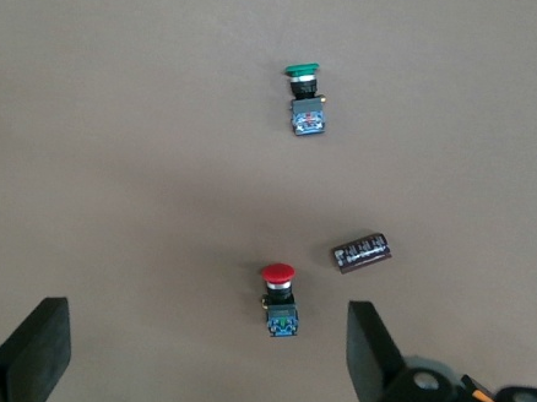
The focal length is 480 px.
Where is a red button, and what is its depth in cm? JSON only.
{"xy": [275, 273], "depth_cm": 54.9}
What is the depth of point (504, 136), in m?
0.547
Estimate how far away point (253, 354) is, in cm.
58.5
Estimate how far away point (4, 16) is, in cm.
56.3
